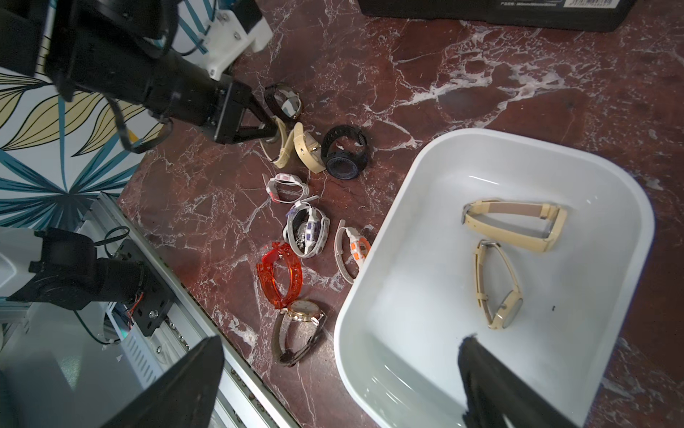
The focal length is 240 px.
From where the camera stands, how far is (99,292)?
0.355 metres

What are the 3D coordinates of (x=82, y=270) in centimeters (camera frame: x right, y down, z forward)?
(-35.5, 7.2, 32.3)

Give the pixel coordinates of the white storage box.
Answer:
[419, 278]

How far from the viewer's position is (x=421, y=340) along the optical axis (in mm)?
249

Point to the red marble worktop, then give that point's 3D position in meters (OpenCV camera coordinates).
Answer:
(483, 72), at (0.177, -0.166, 0.308)

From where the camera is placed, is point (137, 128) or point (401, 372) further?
point (137, 128)

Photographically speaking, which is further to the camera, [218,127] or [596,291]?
[218,127]

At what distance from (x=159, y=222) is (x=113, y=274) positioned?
117 mm

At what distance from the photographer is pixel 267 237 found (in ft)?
1.176

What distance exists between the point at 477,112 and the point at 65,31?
15.27 inches

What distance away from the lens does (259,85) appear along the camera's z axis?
0.467 meters

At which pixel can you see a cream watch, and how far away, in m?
(305, 151), 0.301 m

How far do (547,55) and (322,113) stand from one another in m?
0.289

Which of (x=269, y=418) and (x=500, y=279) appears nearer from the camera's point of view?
(x=500, y=279)

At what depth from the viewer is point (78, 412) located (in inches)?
15.29

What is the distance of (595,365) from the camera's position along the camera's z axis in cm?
15.7

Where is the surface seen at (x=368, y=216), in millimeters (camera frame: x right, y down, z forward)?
(32, 3, 310)

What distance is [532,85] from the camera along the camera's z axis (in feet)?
0.925

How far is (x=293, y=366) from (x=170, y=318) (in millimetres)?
234

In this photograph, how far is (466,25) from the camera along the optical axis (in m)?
0.336
